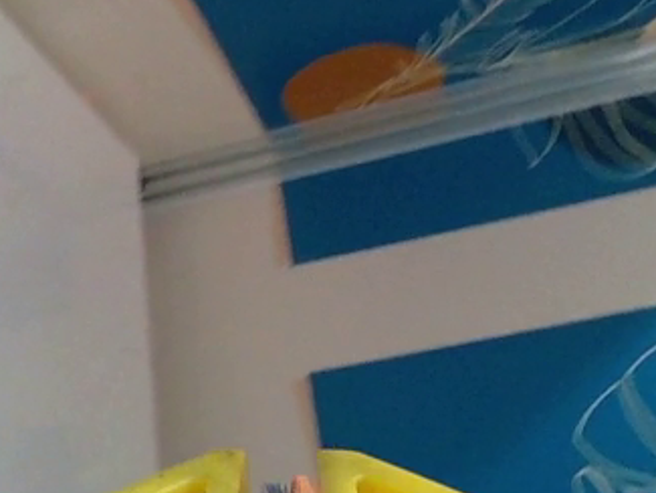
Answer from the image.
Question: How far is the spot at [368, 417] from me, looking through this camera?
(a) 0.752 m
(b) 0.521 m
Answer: (a) 0.752 m

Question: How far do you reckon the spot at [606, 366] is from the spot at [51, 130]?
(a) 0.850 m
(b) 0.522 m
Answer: (b) 0.522 m

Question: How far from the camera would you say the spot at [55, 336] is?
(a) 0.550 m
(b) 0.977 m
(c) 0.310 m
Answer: (a) 0.550 m

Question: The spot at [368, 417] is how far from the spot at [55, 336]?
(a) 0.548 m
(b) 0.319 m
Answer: (b) 0.319 m

